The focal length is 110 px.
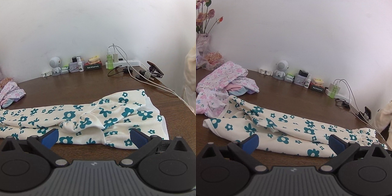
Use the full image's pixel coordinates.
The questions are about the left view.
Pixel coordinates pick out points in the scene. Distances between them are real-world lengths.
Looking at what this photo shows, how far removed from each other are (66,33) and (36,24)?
272mm

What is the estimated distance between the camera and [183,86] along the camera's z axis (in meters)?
0.612

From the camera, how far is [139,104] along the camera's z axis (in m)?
0.270

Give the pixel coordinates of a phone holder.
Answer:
(152, 72)

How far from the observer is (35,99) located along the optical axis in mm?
430

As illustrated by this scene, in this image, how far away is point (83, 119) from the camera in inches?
8.44

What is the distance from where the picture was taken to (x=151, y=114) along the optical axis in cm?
20.5

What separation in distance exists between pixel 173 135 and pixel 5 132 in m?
0.410

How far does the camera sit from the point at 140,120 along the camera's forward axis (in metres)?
0.207

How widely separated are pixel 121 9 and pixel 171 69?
58.7cm

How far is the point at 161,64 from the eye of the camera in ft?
2.433

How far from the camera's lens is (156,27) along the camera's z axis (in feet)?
2.007

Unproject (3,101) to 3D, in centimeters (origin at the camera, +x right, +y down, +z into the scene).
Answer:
(-45.9, 1.3, 40.4)

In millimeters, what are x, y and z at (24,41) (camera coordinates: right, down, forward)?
(-593, -465, 684)

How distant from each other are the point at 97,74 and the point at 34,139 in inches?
21.06

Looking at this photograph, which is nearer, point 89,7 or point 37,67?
point 89,7

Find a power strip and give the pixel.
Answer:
[125,63]

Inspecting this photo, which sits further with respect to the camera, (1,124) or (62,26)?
(62,26)

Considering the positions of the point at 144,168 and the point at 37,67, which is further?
the point at 37,67
